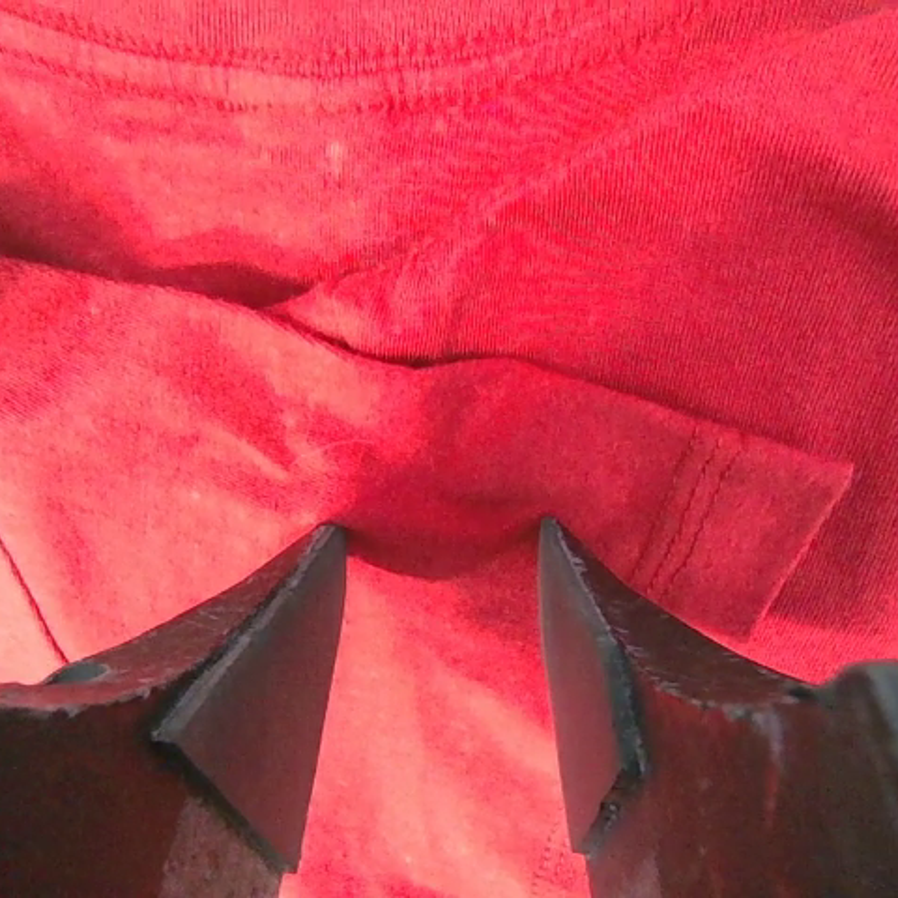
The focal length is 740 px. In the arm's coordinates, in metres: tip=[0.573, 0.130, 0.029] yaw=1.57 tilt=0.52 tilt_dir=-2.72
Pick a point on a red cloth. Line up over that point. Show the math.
Red cloth: pixel (451, 244)
Spot straight below the gripper: (439, 536)
Gap right in the picture ≈ 0.005 m
Gap up in the picture ≈ 0.059 m
Picture right, in the arm's axes = (cos(yaw), sin(yaw)) = (cos(1.57), sin(1.57)) = (0.001, 1.000)
Picture up, in the arm's axes = (-sin(yaw), cos(yaw)) = (-1.000, 0.001)
Move = gap right × picture right + gap up × picture up = 0.005 × (0.001, 1.000) + 0.059 × (-1.000, 0.001) = (-0.059, 0.005) m
New position = tip + move = (0.573, 0.130) + (-0.059, 0.005) = (0.514, 0.135) m
Length of the move = √((-0.059)² + 0.005²) = 0.059 m
Lined up to begin with (within 0.02 m)? 0.059 ≥ 0.02, so no
